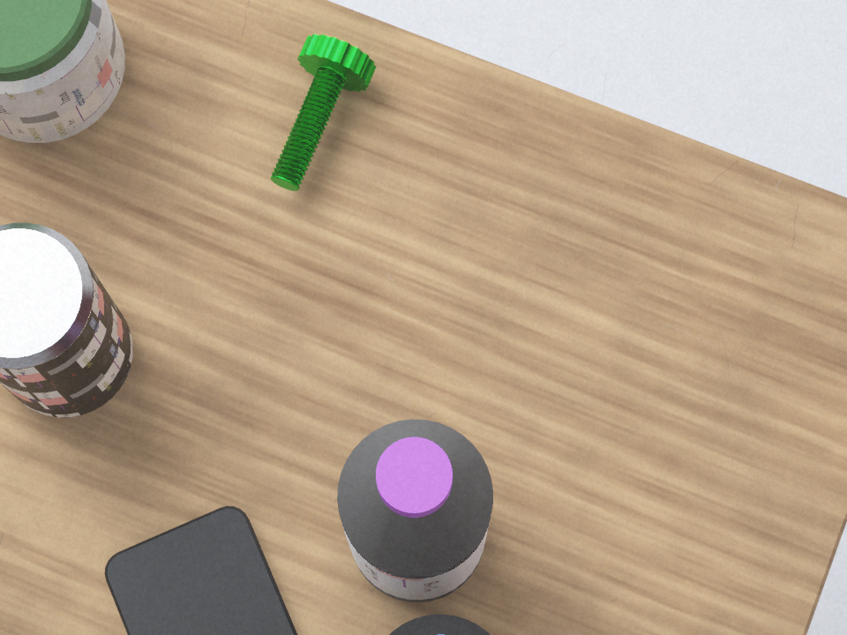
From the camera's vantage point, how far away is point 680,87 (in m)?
1.77

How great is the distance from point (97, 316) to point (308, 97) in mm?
178

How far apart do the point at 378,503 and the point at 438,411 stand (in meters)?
0.18

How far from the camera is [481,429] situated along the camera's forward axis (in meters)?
0.93

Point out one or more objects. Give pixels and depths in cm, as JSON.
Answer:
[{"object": "can", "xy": [57, 325], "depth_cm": 81.3}]

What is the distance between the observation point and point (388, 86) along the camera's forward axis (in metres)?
0.97

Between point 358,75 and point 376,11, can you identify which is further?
point 376,11

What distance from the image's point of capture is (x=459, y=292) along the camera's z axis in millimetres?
942

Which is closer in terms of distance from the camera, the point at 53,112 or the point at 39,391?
the point at 39,391

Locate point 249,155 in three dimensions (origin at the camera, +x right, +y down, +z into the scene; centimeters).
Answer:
(-8.9, -8.3, 95.9)

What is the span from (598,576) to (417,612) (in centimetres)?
8.9

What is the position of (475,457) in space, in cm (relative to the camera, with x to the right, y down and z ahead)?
(2.2, 5.8, 78.4)

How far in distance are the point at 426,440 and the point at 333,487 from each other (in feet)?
0.63

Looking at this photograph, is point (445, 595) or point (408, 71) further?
point (408, 71)

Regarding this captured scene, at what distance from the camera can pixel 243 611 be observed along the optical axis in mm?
896

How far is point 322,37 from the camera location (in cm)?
93.6

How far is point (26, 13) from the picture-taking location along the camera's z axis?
0.88 metres

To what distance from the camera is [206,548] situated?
2.964ft
